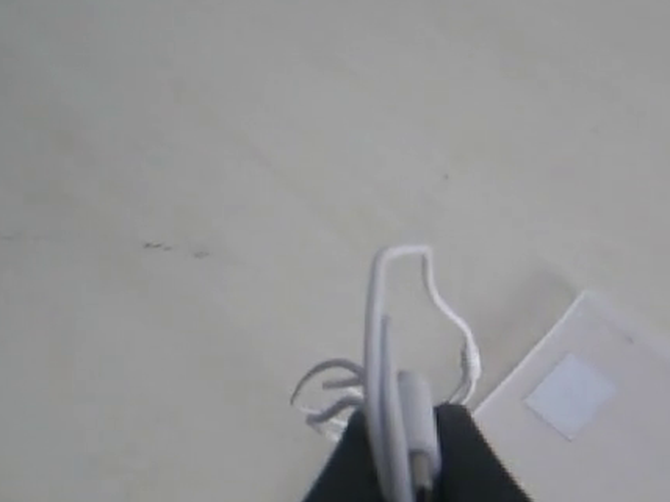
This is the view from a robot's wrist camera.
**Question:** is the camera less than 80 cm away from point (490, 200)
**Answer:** Yes.

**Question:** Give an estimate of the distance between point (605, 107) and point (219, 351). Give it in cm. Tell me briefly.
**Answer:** The distance is about 22.7 cm.

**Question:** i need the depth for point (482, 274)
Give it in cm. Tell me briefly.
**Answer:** Looks like 35.2 cm.

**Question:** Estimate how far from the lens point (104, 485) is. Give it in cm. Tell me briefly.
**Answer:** The camera is 33.5 cm from point (104, 485).

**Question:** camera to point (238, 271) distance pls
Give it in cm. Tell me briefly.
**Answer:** 37.7 cm from the camera.

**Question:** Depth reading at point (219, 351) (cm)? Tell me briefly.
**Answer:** About 35.7 cm from the camera.

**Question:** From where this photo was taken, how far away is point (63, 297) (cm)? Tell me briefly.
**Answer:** Depth: 38.7 cm.

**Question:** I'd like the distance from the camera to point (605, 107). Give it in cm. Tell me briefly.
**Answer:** Approximately 38.7 cm.

